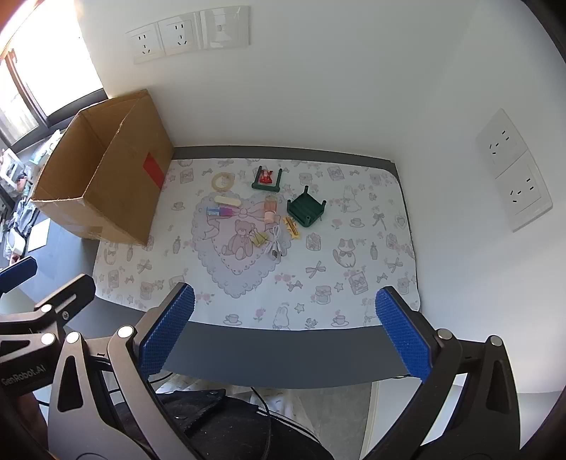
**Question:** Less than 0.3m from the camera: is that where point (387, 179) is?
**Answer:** no

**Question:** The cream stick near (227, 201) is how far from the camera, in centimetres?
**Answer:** 44.4

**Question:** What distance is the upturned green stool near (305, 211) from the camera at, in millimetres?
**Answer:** 446

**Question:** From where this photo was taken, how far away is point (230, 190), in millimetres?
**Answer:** 463

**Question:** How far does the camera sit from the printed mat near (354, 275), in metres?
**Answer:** 0.421

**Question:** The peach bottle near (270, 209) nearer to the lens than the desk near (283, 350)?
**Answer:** no

